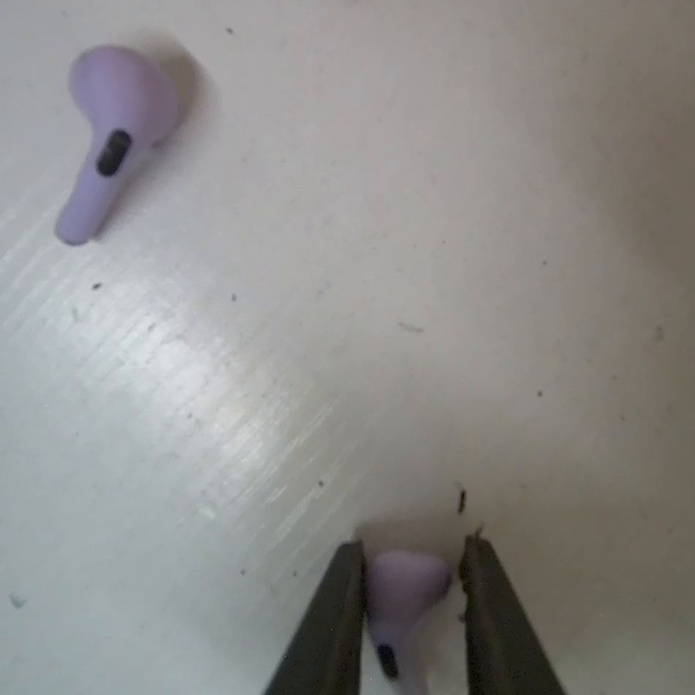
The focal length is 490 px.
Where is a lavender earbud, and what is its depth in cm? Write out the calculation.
Position in the image: (409, 578)
Opposite edges: (387, 677), (413, 552)
Apparent size = √((413 - 387)² + (677 - 552)²) = 128 px
Physical size ≈ 2.4 cm
Distance = focal length · physical size / apparent size = 490 · 2.4 / 128 = 9.2 cm
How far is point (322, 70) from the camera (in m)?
0.088
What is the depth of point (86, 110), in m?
0.077
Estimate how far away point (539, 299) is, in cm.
9.5
